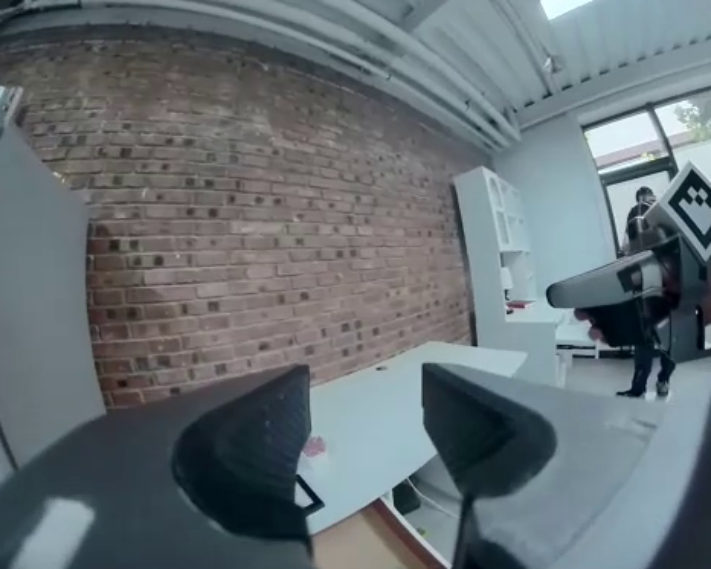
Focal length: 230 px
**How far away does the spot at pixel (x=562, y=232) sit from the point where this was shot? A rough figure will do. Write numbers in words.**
Seventy-two inches.

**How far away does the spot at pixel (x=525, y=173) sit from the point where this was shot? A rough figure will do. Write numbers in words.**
Eighty inches.

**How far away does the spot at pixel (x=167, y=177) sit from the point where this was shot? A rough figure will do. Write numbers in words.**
Twenty-six inches.

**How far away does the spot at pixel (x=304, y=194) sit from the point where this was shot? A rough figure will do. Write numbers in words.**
Thirty-eight inches.

